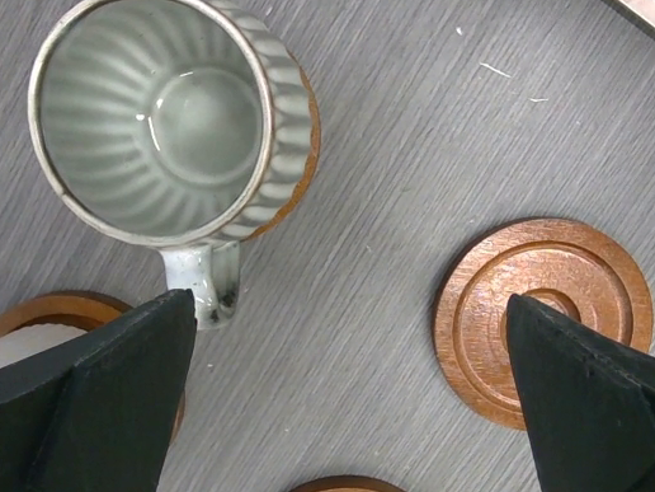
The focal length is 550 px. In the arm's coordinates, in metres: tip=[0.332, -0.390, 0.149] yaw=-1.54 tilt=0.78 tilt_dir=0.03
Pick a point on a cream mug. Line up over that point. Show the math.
Cream mug: at (173, 111)
Spot straight below the gripper: (352, 248)
Offset right in the image ≈ -0.085 m
Offset up in the image ≈ 0.067 m
Image right, in the arm's axes = (cos(yaw), sin(yaw)) = (cos(-1.54), sin(-1.54)) = (0.031, -1.000)
Image up, in the arm's axes = (-sin(yaw), cos(yaw)) = (1.000, 0.031)
Move = offset right × image right + offset up × image up = -0.085 × (0.031, -1.000) + 0.067 × (1.000, 0.031) = (0.064, 0.087) m
Target = tip + move = (0.332, -0.390) + (0.064, 0.087) = (0.396, -0.303) m
Distance to move = √(0.064² + 0.087²) = 0.108 m
Lined up already (within 0.02 m)? 0.108 ≥ 0.02, so no
